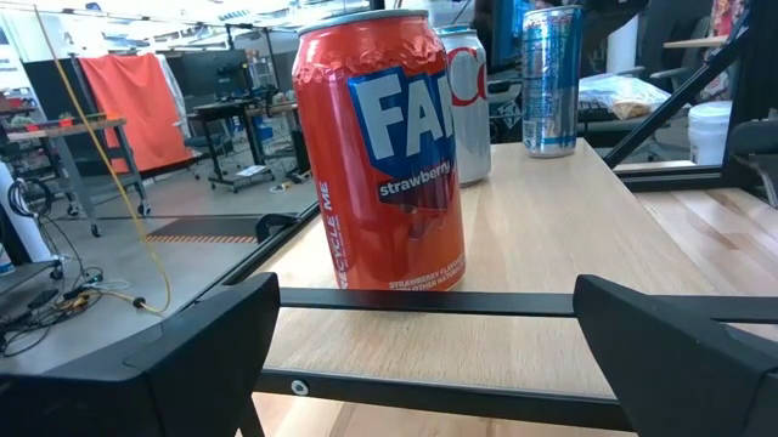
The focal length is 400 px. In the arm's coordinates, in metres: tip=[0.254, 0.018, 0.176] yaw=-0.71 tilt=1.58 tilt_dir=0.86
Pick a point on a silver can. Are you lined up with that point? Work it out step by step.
Silver can: pixel (552, 24)
Spot straight below the gripper: (439, 401)
Error right in the image ≈ 0.152 m
Error up in the image ≈ 0.313 m
Image right, in the arm's axes = (cos(yaw), sin(yaw)) = (cos(-0.71), sin(-0.71)) = (0.758, -0.652)
Image up, in the arm's axes = (-sin(yaw), cos(yaw)) = (0.652, 0.758)
Move = error right × image right + error up × image up = 0.152 × (0.758, -0.652) + 0.313 × (0.652, 0.758) = (0.319, 0.138) m
Goal = tip + move = (0.254, 0.018) + (0.319, 0.138) = (0.573, 0.156) m
Distance to move = √(0.319² + 0.138²) = 0.348 m
Lined up (within 0.02 m)? 0.348 ≥ 0.02, so no
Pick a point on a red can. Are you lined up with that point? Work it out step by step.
Red can: pixel (368, 72)
Spot straight below the gripper: (439, 401)
Error right in the image ≈ -0.013 m
Error up in the image ≈ 0.081 m
Image right, in the arm's axes = (cos(yaw), sin(yaw)) = (cos(-0.71), sin(-0.71)) = (0.758, -0.652)
Image up, in the arm's axes = (-sin(yaw), cos(yaw)) = (0.652, 0.758)
Move = error right × image right + error up × image up = -0.013 × (0.758, -0.652) + 0.081 × (0.652, 0.758) = (0.043, 0.070) m
Goal = tip + move = (0.254, 0.018) + (0.043, 0.070) = (0.297, 0.088) m
Distance to move = √(0.043² + 0.070²) = 0.082 m
Lined up (within 0.02 m)? 0.082 ≥ 0.02, so no
